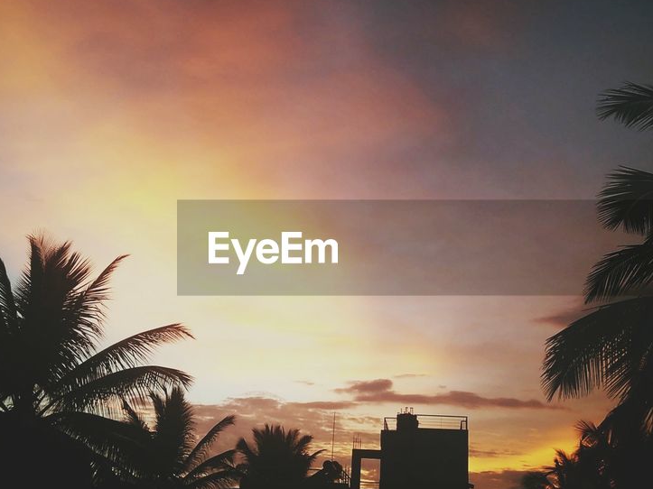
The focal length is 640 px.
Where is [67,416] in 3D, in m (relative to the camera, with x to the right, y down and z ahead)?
(-5.57, 3.71, 13.90)

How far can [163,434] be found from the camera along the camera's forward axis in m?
29.5

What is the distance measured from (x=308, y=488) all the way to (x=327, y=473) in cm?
773

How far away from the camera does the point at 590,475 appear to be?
846 centimetres

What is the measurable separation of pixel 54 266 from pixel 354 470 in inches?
903

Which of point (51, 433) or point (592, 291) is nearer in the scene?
point (592, 291)

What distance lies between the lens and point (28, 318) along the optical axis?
1429cm

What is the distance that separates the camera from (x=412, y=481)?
3102cm

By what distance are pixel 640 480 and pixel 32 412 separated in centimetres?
1187

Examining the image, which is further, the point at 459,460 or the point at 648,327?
the point at 459,460

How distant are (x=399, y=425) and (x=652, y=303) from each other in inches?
1038

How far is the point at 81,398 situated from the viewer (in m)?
14.0

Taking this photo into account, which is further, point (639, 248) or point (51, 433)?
point (51, 433)

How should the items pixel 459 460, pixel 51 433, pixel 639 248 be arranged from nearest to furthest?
pixel 639 248 < pixel 51 433 < pixel 459 460

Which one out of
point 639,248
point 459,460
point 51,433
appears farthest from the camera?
point 459,460

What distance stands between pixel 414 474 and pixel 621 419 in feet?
86.2

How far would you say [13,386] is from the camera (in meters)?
13.7

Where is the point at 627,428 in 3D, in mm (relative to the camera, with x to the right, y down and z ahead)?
(3169, 1937, 6566)

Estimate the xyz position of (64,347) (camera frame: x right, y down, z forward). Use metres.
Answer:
(-5.73, 2.27, 14.17)

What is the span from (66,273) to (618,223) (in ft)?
39.1

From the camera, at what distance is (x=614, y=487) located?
31.2 feet

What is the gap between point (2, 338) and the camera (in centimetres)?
1398

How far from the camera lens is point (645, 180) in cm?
755
